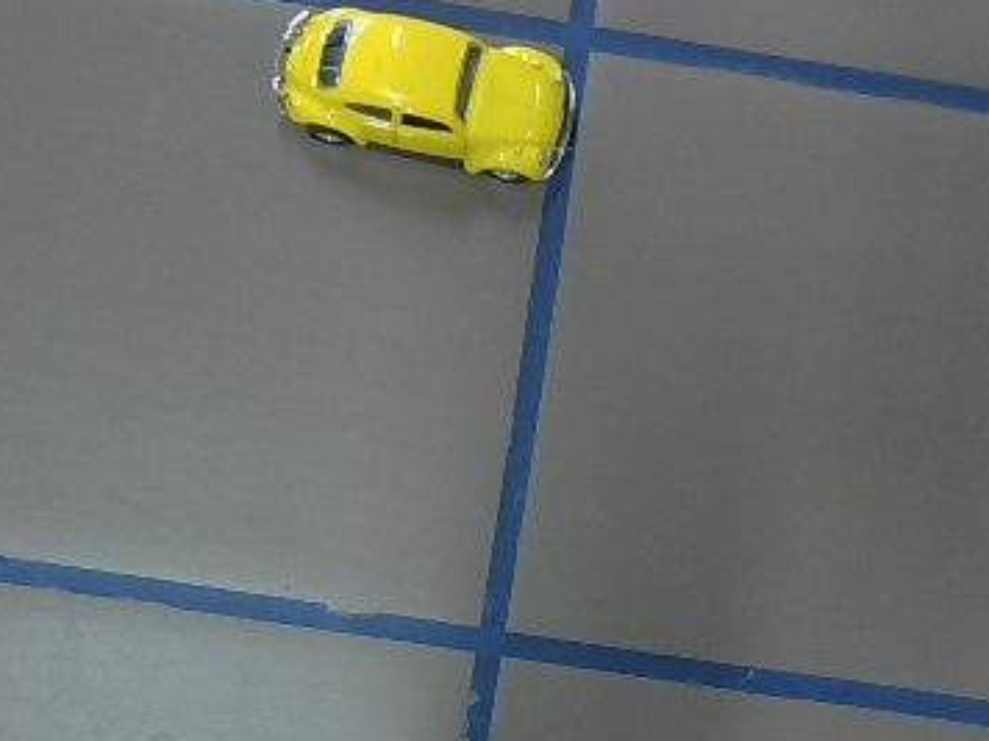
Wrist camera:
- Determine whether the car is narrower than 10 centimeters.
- yes
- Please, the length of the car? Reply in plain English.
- The true length of the car, not its pixel size, is 11.4 centimeters.
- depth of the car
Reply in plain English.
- The car is at a depth of 46.2 centimeters.
